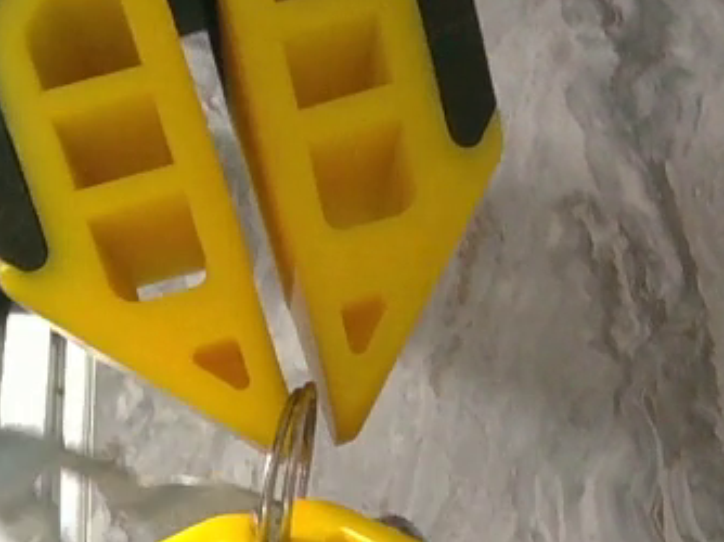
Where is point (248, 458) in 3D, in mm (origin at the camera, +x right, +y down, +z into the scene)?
(-53, 85, 387)

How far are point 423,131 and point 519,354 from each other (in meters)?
0.363

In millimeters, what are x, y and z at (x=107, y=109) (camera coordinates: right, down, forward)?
(-26, -17, 85)

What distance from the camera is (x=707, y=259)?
0.497 metres

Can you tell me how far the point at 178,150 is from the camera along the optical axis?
0.284ft

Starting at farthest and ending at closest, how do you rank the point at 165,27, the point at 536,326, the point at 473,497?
1. the point at 536,326
2. the point at 473,497
3. the point at 165,27

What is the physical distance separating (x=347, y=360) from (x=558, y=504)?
33.9cm

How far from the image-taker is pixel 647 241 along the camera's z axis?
0.496 meters

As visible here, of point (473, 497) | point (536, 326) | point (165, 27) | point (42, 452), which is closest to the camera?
point (165, 27)

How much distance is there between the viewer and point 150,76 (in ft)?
0.279

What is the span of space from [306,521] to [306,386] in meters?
0.014

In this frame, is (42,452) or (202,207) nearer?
(202,207)

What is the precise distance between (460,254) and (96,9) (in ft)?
1.282

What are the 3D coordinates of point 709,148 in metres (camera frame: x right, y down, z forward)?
(0.212, -0.076, 0.544)

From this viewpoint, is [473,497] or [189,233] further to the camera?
[473,497]

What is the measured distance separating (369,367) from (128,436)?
0.314m

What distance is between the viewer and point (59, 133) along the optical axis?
0.278 feet

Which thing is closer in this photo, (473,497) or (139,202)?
(139,202)

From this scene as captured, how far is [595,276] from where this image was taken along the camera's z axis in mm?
477

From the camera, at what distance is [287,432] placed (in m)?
0.091

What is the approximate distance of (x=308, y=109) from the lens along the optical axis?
8.9 centimetres

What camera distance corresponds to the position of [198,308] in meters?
0.088
